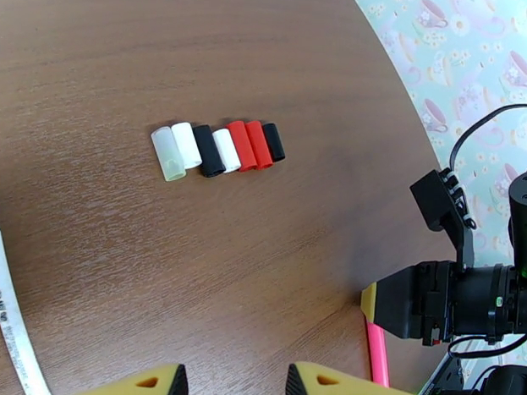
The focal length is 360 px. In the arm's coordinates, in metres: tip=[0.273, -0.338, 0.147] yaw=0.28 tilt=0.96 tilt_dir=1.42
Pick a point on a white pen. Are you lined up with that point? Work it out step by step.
White pen: at (2, 293)
Where the gripper would land if lowered vertically: (129, 343)
Error right in the picture ≈ -0.081 m
Error up in the picture ≈ 0.019 m
Picture right, in the arm's axes = (cos(yaw), sin(yaw)) = (cos(0.28), sin(0.28)) = (0.961, 0.276)
Picture up, in the arm's axes = (-sin(yaw), cos(yaw)) = (-0.276, 0.961)
Move = error right × picture right + error up × picture up = -0.081 × (0.961, 0.276) + 0.019 × (-0.276, 0.961) = (-0.083, -0.004) m
New position = tip + move = (0.273, -0.338) + (-0.083, -0.004) = (0.190, -0.342) m
Length of the move = √((-0.083)² + (-0.004)²) = 0.083 m
Lined up (within 0.02 m)? 0.083 ≥ 0.02, so no
